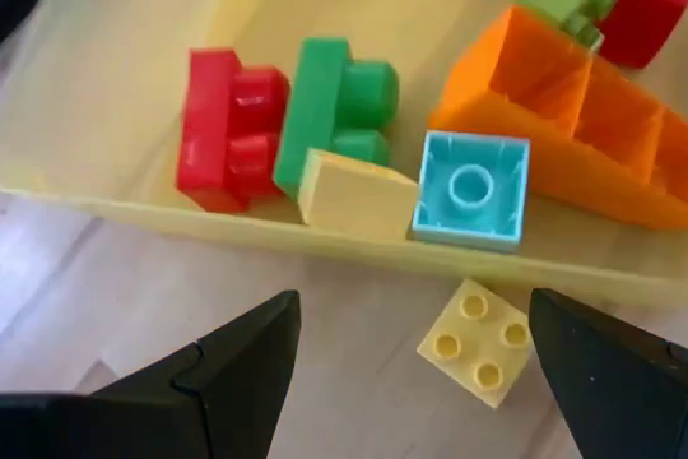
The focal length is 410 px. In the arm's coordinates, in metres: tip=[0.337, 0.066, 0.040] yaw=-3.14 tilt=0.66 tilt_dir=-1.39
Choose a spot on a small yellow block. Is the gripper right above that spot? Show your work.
Small yellow block: pixel (477, 341)
Going straight down, the gripper lands at: (425, 322)
Error right in the image ≈ 0.018 m
Error up in the image ≈ -0.008 m
Image right, in the arm's axes = (cos(yaw), sin(yaw)) = (cos(-3.14), sin(-3.14)) = (-1.000, -0.002)
Image up, in the arm's axes = (-sin(yaw), cos(yaw)) = (0.002, -1.000)
Move = error right × image right + error up × image up = 0.018 × (-1.000, -0.002) + (-0.008) × (0.002, -1.000) = (-0.018, 0.008) m
Target = tip + move = (0.337, 0.066) + (-0.018, 0.008) = (0.319, 0.074) m
Distance to move = √((-0.018)² + 0.008²) = 0.01970 m
Lined up (within 0.02 m)? 0.01970 < 0.02, so yes
